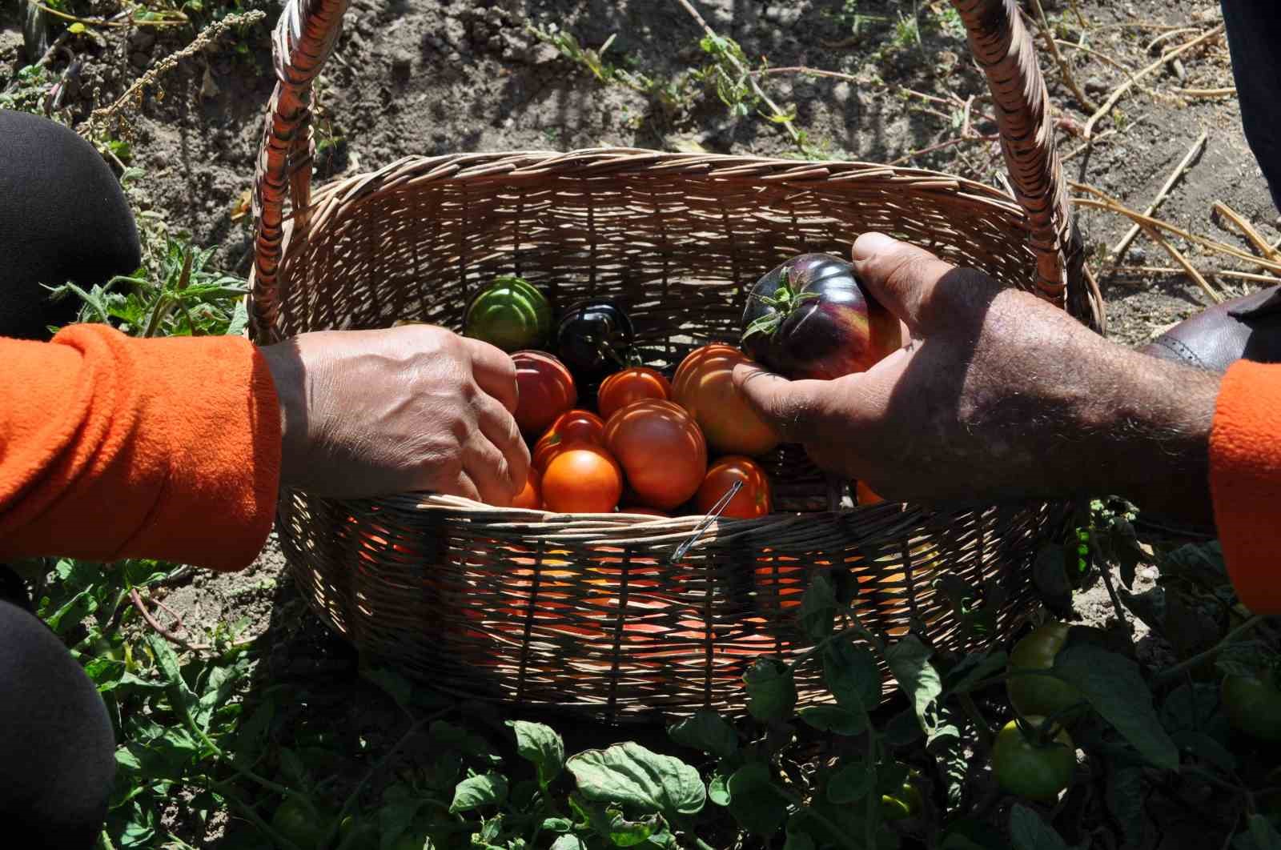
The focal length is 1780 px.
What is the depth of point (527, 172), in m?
1.059
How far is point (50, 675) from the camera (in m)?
0.757
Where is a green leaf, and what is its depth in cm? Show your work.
Position in the image: (638, 779)
Edge pixels: (567, 763), (706, 795)
Apparent span = sqrt((706 - 567)^2 + (795 - 763)^2) = 143 px
True span ≈ 6.8 cm
Depth = focal length * true span / apparent span = 1780 * 6.8 / 143 = 84.6 cm
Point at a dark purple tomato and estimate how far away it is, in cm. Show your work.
Position in the image: (817, 320)
Edge pixels: (746, 309), (901, 334)
Apparent span = sqrt((901 - 746)^2 + (334 - 309)^2) = 157 px
True span ≈ 8.1 cm
Depth = focal length * true span / apparent span = 1780 * 8.1 / 157 = 91.8 cm
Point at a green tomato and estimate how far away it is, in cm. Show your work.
Position in the image: (1041, 685)
Edge pixels: (1041, 715), (1042, 626)
Apparent span = sqrt((1042 - 1041)^2 + (715 - 626)^2) = 89 px
True span ≈ 4.4 cm
Depth = focal length * true span / apparent span = 1780 * 4.4 / 89 = 88.0 cm
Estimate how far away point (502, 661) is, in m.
0.932
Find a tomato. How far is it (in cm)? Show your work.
Position in the image: (721, 401)
Edge pixels: (689, 352), (755, 453)
Apparent span = sqrt((755 - 689)^2 + (453 - 352)^2) = 121 px
True span ≈ 7.1 cm
Depth = focal length * true span / apparent span = 1780 * 7.1 / 121 = 104.4 cm
